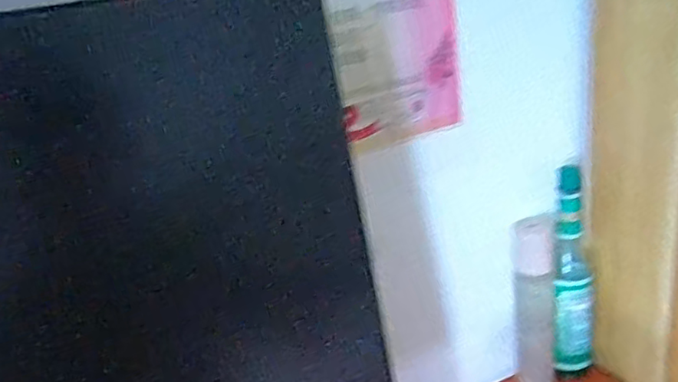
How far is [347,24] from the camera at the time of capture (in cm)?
49.7

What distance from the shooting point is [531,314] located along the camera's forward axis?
0.647 meters

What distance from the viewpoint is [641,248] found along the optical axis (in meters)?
0.598

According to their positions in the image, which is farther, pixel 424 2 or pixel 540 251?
pixel 540 251

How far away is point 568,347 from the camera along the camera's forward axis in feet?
2.152

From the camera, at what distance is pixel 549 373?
656mm

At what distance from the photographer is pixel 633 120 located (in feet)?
1.889

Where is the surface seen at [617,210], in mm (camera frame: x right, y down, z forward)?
(277, 20, 611)

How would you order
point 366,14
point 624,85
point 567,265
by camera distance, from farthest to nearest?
point 567,265 > point 624,85 > point 366,14

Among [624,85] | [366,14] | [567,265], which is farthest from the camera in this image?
[567,265]

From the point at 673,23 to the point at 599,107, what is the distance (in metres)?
0.110

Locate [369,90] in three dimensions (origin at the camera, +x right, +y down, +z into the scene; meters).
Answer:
(0.026, -0.085, 0.521)

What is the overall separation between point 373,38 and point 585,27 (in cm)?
22.6

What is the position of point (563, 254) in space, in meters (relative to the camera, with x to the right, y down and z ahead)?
(0.234, 0.066, 0.639)

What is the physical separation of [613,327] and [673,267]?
104mm

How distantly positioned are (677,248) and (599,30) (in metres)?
0.218

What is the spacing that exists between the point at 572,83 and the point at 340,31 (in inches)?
10.01

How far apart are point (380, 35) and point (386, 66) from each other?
0.026 m

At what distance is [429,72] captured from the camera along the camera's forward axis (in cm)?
54.0

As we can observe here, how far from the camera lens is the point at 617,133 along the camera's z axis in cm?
59.5

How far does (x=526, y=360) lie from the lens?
65.4 cm

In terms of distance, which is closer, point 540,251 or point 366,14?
point 366,14

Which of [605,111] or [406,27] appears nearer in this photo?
[406,27]
